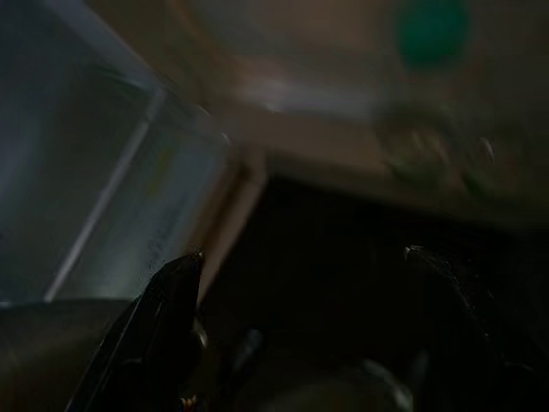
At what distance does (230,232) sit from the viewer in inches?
29.90

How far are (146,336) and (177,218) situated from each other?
616 millimetres

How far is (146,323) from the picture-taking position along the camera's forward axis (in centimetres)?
7.6

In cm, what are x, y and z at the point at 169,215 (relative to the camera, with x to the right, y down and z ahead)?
(-19.7, 2.3, 65.4)

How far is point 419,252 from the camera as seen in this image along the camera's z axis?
103 millimetres

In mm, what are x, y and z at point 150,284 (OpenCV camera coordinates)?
(-40, 26, 111)

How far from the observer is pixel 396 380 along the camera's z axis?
51.8 centimetres

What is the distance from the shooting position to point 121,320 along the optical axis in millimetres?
76

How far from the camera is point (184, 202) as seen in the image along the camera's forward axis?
67.3 centimetres

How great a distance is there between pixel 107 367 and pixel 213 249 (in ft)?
2.26

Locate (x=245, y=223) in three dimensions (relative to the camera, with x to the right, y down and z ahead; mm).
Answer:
(-63, 46, 770)

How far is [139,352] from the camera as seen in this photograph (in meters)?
0.07

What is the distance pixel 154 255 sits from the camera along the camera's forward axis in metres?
0.65

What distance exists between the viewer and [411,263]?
0.346 ft
